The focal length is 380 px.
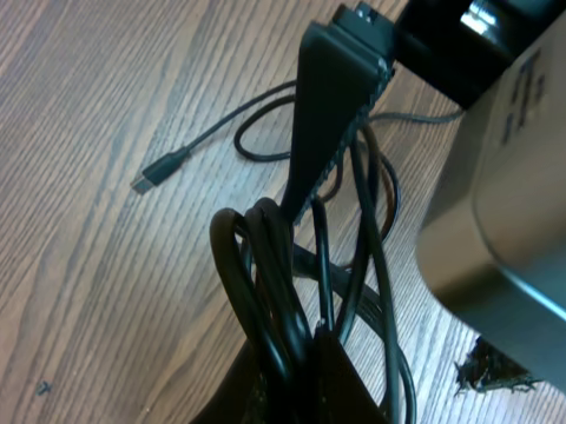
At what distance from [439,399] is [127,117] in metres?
0.336

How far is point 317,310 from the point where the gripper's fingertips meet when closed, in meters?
0.214

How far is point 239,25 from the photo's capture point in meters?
0.315

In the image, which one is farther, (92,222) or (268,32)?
(268,32)

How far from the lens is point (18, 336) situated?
11.12 inches

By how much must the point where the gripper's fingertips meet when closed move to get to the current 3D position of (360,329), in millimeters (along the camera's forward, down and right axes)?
(209, 60, 59)

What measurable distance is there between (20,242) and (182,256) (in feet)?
0.381

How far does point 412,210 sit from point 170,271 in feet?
0.654

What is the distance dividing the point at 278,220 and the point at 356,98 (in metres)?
0.037

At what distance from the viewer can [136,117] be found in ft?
0.990

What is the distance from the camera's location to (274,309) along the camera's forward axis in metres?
0.082

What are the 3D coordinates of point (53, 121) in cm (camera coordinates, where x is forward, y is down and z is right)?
(29.6, -6.8, -17.3)

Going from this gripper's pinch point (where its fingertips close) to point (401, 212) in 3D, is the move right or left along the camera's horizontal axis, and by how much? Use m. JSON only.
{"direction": "right", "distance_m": 0.095}

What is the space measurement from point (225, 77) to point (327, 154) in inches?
9.08

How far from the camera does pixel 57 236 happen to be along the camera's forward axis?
29.0cm

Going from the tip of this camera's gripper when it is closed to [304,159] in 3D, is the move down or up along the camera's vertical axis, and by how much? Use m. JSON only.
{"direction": "up", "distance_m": 0.049}

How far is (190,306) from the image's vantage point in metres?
0.294

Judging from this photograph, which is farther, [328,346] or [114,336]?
[114,336]

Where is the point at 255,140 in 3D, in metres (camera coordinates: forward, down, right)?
(0.308, -0.057, -0.022)

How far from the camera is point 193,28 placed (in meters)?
0.311

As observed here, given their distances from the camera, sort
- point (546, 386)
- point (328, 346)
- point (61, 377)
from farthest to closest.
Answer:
point (546, 386) → point (61, 377) → point (328, 346)

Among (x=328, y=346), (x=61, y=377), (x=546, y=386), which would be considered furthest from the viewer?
(x=546, y=386)

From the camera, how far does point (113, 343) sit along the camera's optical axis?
0.287 m

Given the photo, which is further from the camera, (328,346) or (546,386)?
(546,386)

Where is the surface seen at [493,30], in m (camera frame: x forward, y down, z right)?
(0.082, -0.040, 0.047)

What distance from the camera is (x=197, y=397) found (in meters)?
0.290

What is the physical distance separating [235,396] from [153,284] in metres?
0.249
